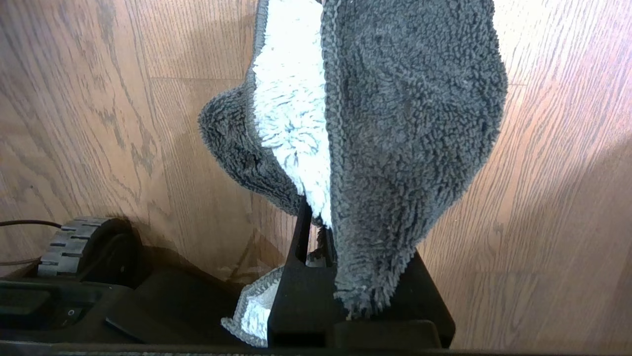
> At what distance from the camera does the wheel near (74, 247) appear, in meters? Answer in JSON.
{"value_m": 0.41}
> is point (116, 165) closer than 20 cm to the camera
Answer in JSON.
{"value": false}
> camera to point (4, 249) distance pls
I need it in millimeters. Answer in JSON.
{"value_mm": 532}
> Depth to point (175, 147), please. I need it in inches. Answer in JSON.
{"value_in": 18}
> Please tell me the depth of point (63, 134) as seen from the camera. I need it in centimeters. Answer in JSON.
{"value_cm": 46}
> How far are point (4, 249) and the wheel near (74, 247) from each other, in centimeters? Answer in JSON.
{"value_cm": 25}
